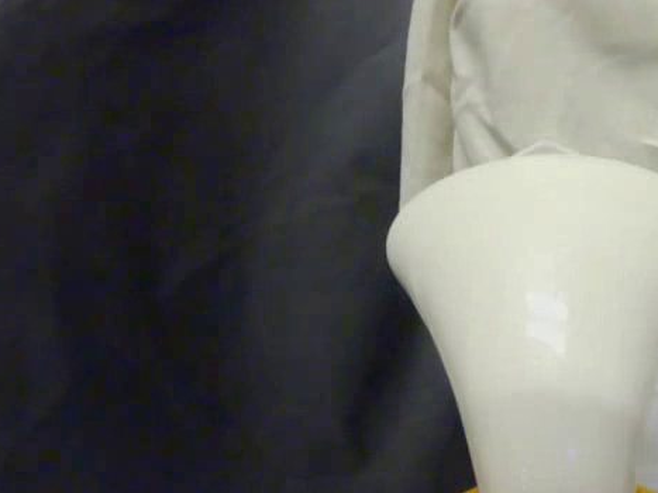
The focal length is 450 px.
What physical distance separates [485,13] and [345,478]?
503 millimetres

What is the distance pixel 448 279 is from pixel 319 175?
372 millimetres

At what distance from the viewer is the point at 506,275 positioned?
10.4cm

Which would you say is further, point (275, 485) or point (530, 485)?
point (275, 485)

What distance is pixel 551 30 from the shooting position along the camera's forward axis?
7.75 inches

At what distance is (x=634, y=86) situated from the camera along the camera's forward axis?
177mm

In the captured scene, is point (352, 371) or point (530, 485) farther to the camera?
point (352, 371)

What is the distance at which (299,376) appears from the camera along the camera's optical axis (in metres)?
0.47

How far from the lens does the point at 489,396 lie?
0.10 m

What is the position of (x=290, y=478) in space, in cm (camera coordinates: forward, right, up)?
(46.6, -7.6, -28.8)

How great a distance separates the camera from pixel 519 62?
0.21m

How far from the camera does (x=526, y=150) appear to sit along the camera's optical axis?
224mm

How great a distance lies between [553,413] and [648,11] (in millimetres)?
220

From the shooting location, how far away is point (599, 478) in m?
0.08

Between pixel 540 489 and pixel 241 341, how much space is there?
0.41 metres

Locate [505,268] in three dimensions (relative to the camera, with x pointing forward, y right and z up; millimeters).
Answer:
(105, 43, -6)

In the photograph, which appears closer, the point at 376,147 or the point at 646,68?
the point at 646,68
